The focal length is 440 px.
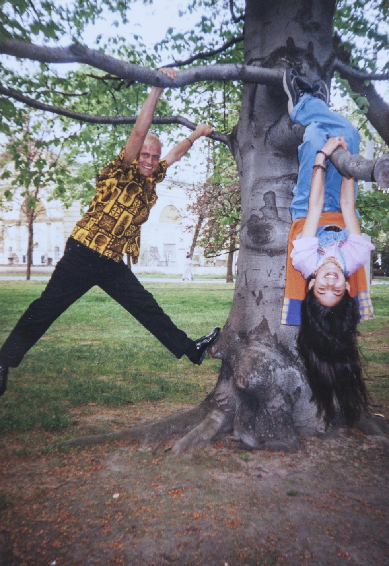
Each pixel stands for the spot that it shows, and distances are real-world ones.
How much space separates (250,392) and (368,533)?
1235 mm

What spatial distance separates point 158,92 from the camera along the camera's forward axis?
2955 millimetres

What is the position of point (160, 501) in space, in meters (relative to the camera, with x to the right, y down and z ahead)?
(-0.22, 1.43, 2.84)

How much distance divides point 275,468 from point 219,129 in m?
6.37

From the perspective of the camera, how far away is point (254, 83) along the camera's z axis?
3.42 m

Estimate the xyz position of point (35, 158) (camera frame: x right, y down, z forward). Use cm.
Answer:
(-738, -576, 2022)

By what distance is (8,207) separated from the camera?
61.6ft

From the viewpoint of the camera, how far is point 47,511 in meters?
2.72

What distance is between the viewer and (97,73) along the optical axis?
339 inches

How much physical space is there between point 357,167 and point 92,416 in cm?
348

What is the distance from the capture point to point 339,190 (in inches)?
108

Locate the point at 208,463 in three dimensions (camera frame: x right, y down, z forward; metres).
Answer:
(0.10, 1.38, 3.33)

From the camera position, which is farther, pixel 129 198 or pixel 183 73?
pixel 129 198

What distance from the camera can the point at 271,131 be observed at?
12.2ft

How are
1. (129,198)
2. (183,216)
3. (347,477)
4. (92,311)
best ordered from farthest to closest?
1. (183,216)
2. (92,311)
3. (129,198)
4. (347,477)

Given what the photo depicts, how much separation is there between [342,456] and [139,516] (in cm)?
165

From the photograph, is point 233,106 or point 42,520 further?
point 233,106

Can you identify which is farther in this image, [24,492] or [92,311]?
[92,311]

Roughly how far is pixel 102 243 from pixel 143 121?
108 centimetres

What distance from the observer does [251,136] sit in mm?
3840

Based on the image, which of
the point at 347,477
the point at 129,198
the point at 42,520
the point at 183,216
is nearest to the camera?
the point at 42,520

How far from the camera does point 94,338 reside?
29.0ft

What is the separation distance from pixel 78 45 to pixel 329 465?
10.7 feet
